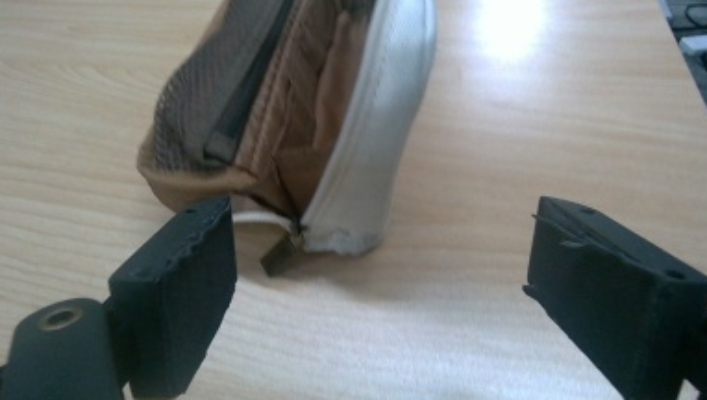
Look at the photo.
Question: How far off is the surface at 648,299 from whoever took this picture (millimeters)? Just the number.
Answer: 65

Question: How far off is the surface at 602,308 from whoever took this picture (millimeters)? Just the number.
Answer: 75

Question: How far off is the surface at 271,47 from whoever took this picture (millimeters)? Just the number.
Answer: 176

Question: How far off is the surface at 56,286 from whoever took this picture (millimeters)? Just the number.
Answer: 186

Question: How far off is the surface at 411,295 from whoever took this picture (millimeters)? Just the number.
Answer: 171

